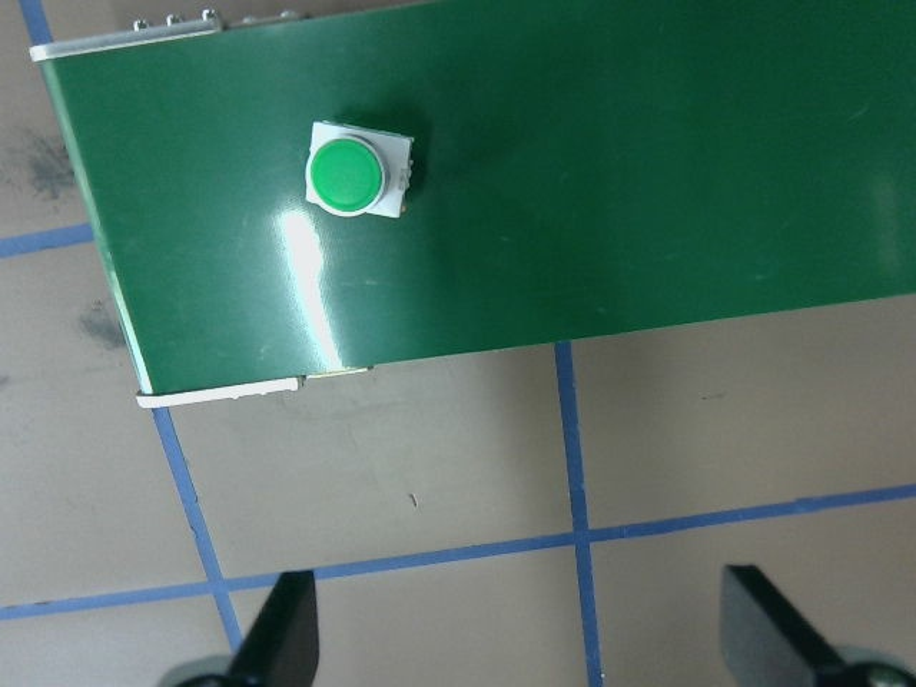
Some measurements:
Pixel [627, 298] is 0 mm above the table.
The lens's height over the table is 293 mm.
